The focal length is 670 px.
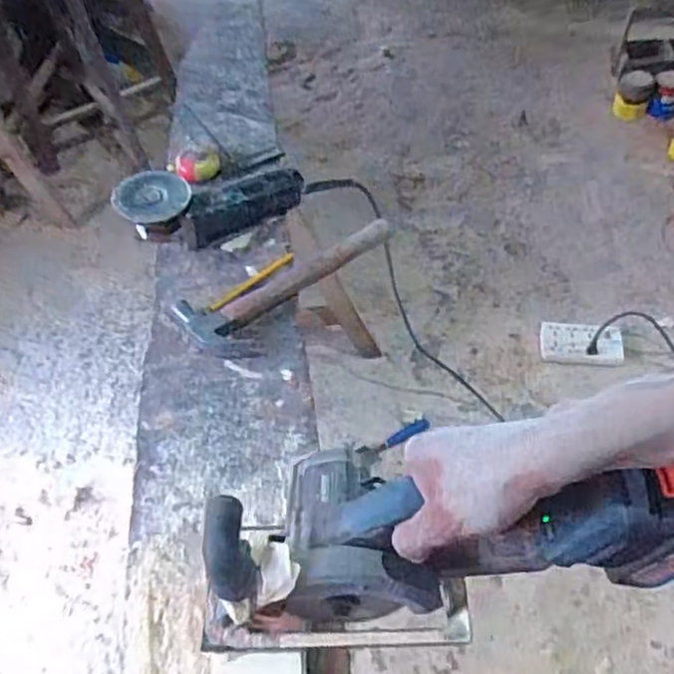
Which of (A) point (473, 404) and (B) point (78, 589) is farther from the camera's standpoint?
(A) point (473, 404)

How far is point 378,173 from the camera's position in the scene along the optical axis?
205.4cm

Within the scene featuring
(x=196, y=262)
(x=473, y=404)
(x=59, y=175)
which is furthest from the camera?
(x=59, y=175)

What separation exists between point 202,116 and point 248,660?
909 mm

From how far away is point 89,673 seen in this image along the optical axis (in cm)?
127.4

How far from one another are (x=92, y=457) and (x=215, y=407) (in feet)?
2.79

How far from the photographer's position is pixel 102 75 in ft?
6.91

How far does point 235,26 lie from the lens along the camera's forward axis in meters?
1.36

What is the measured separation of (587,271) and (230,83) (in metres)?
1.08

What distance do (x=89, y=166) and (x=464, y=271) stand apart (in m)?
1.27

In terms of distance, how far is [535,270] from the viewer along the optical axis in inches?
71.47

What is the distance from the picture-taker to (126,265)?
6.094 ft

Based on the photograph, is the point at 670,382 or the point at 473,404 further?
the point at 473,404

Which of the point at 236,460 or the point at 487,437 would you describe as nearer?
the point at 487,437

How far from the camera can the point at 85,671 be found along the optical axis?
1.28m

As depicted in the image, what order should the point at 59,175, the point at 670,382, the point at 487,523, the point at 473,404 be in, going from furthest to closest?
the point at 59,175, the point at 473,404, the point at 487,523, the point at 670,382

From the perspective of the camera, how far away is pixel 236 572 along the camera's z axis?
511mm

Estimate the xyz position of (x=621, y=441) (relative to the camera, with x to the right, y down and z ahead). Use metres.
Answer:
(0.166, 0.061, 0.390)

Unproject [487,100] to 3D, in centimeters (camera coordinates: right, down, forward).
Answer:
(49.4, -78.0, 220.9)

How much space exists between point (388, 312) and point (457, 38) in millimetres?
1290

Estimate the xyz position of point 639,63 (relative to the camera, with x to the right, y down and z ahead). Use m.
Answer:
(1.001, -0.906, 2.219)

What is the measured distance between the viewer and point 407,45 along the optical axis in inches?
97.15

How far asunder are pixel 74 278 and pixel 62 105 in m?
0.65
